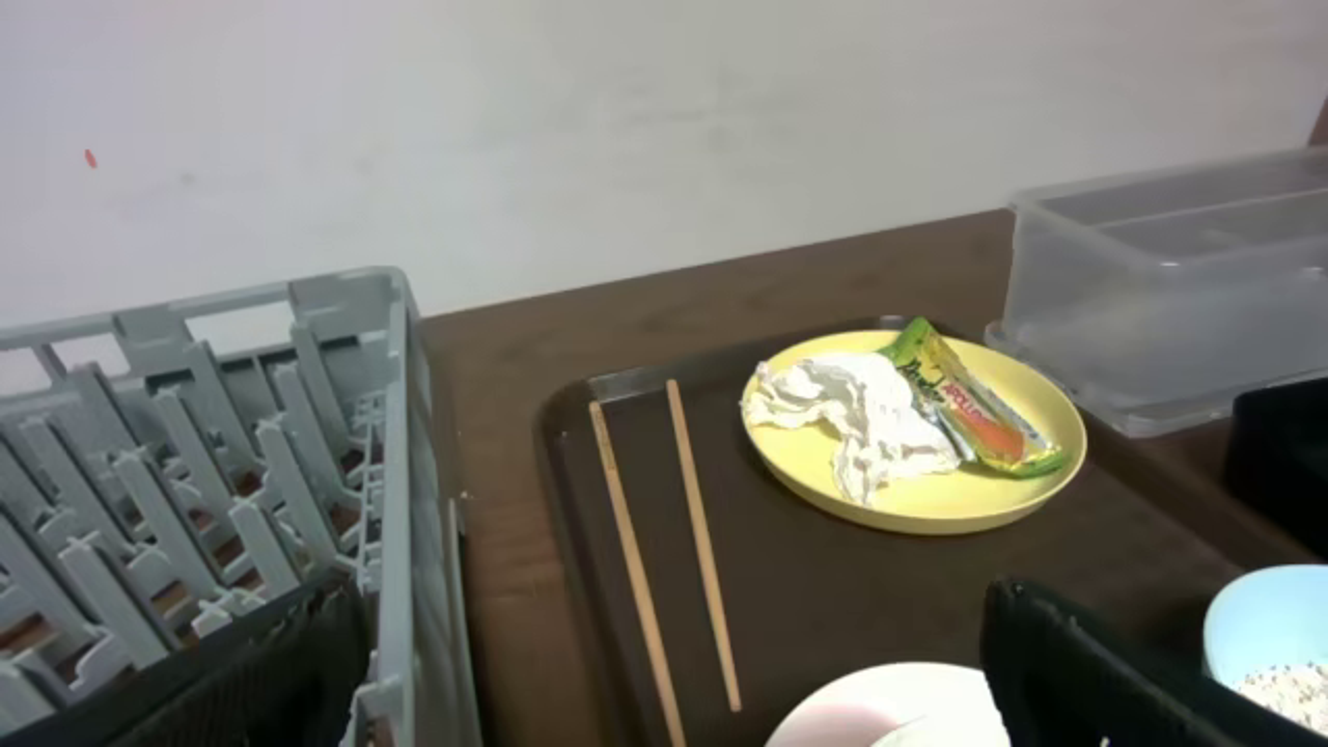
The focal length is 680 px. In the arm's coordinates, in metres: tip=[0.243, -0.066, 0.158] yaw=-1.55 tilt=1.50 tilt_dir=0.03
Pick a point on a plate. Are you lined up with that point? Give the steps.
Plate: at (965, 501)
Spot straight below the gripper: below the image
Error right in the image ≈ 0.140 m
Error up in the image ≈ 0.197 m
Image right, in the arm's axes = (cos(yaw), sin(yaw)) = (cos(-1.55), sin(-1.55)) = (0.021, -1.000)
Image up, in the arm's axes = (-sin(yaw), cos(yaw)) = (1.000, 0.021)
Move = error right × image right + error up × image up = 0.140 × (0.021, -1.000) + 0.197 × (1.000, 0.021) = (0.200, -0.136) m
New position = tip + move = (0.243, -0.066) + (0.200, -0.136) = (0.443, -0.202) m
Distance to move = √(0.200² + (-0.136)²) = 0.242 m
Lined up (within 0.02 m)? 0.242 ≥ 0.02, so no
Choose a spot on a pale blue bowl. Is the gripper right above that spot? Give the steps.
Pale blue bowl: at (1266, 623)
Spot straight below the gripper: below the image
Error right in the image ≈ 0.202 m
Error up in the image ≈ 0.094 m
Image right, in the arm's axes = (cos(yaw), sin(yaw)) = (cos(-1.55), sin(-1.55)) = (0.021, -1.000)
Image up, in the arm's axes = (-sin(yaw), cos(yaw)) = (1.000, 0.021)
Move = error right × image right + error up × image up = 0.202 × (0.021, -1.000) + 0.094 × (1.000, 0.021) = (0.098, -0.200) m
New position = tip + move = (0.243, -0.066) + (0.098, -0.200) = (0.341, -0.266) m
Distance to move = √(0.098² + (-0.200)²) = 0.223 m
Lined up (within 0.02 m)? 0.223 ≥ 0.02, so no
